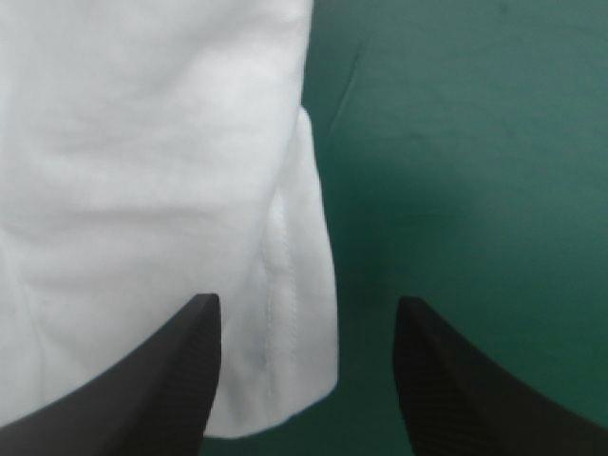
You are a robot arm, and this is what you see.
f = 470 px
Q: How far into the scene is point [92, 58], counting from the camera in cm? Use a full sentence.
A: The distance between the camera and point [92, 58] comes out to 11.0 centimetres.
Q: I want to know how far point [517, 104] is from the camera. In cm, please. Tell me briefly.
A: Point [517, 104] appears at a camera distance of 12.5 centimetres.
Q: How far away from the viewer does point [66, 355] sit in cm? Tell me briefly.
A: The distance from the camera to point [66, 355] is 13.4 centimetres.
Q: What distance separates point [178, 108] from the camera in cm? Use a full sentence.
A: The distance between the camera and point [178, 108] comes out to 11.4 centimetres.
